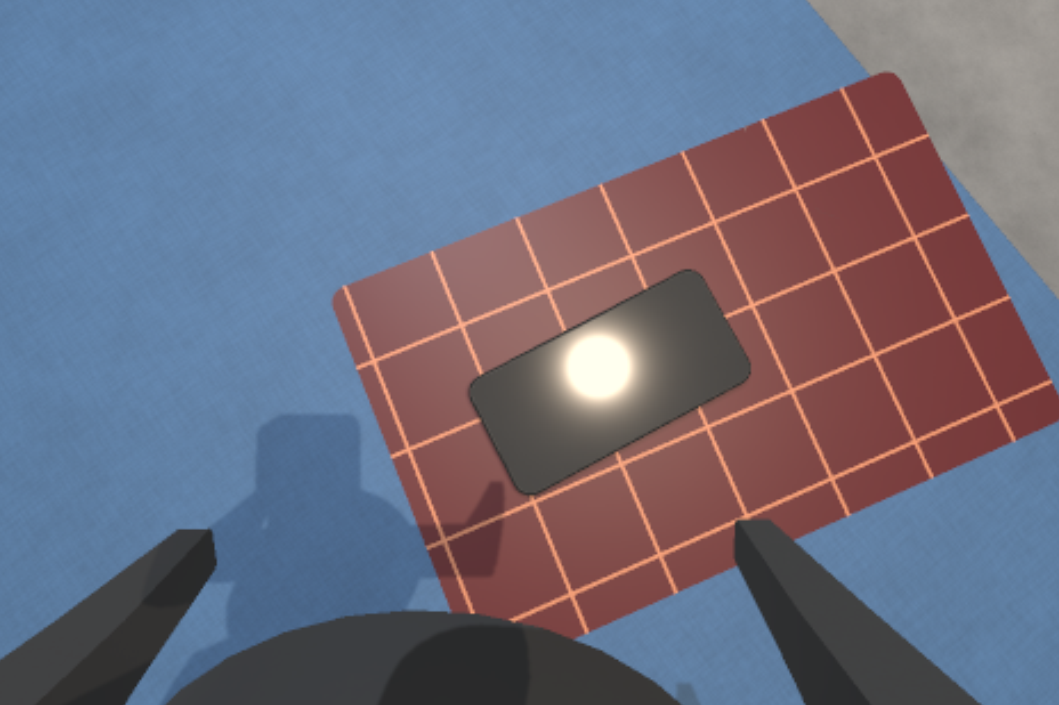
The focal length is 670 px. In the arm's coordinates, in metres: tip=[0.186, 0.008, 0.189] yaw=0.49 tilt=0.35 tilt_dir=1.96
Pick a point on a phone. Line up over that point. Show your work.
Phone: pixel (608, 382)
Going straight down, the gripper lands at: (489, 447)
Gap right in the picture: about 0.068 m
Gap up in the picture: about 0.035 m
Picture right, in the arm's axes = (cos(yaw), sin(yaw)) = (cos(0.49), sin(0.49)) = (0.882, 0.471)
Picture up, in the arm's axes = (-sin(yaw), cos(yaw)) = (-0.471, 0.882)
Move = gap right * picture right + gap up * picture up = 0.068 * (0.882, 0.471) + 0.035 * (-0.471, 0.882) = (0.043, 0.063) m
Target = tip + move = (0.186, 0.008) + (0.043, 0.063) = (0.229, 0.071) m
Length of the move = sqrt(0.043^2 + 0.063^2) = 0.076 m
Lined up already (within 0.02 m)? 0.076 >= 0.02, so no
